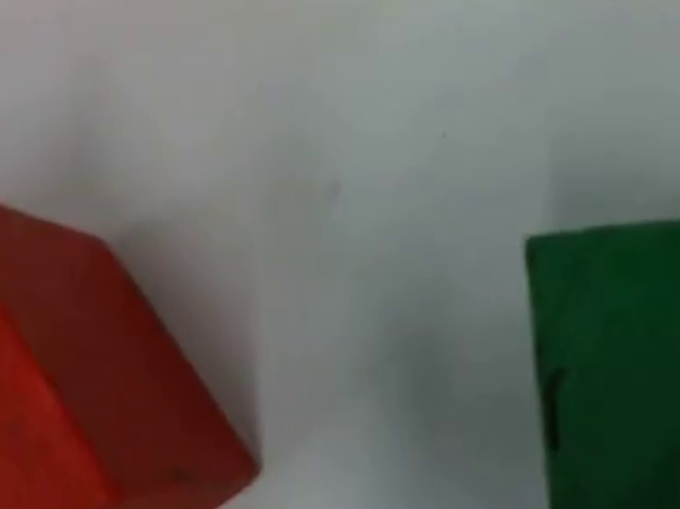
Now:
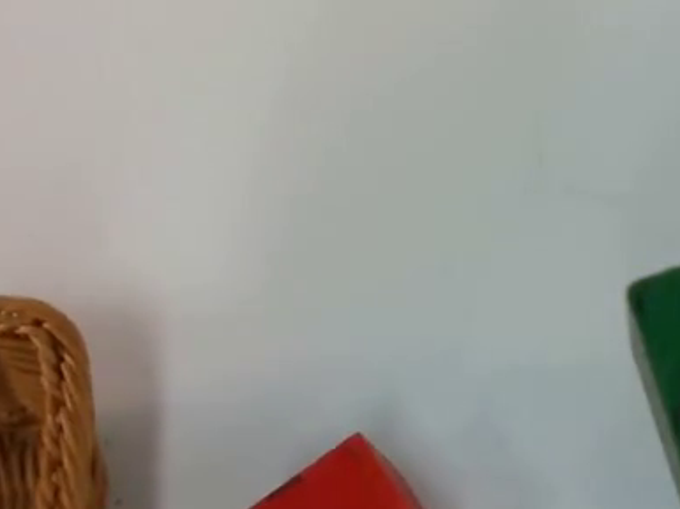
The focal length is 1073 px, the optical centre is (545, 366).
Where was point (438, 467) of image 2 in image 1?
[191, 248]
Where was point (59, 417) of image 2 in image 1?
out of view
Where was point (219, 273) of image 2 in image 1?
out of view
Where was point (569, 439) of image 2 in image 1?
[475, 185]
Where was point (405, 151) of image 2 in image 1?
out of view
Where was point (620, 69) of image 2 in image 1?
out of view
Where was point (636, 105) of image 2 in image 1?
out of view
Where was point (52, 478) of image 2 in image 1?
out of view
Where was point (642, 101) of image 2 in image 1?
out of view
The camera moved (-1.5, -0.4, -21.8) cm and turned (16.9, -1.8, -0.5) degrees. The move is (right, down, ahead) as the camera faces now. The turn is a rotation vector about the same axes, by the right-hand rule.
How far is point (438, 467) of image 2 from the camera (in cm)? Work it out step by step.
Same point in image 1: (191, 248)
Lens distortion: small
With the camera's turn undone = (191, 248) rotated by (-16.9, 1.8, 0.5) degrees = (224, 564)
Parallax in x = 224 - 438 = -214 px
Pixels from centre = 224 - 545 = -321 px
Depth = (focal length * move right - pixels from centre * move ahead) / parallax = (1073 * (-1.5) - (-321) * (-21.8)) / (-214) = (-1609.5 - 6997.8) / (-214) = -8607.3 / (-214) = 40.2 cm
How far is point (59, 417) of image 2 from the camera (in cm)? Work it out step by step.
Same point in image 1: out of view, so can't triangulate
Estimated depth: about 36.1 cm
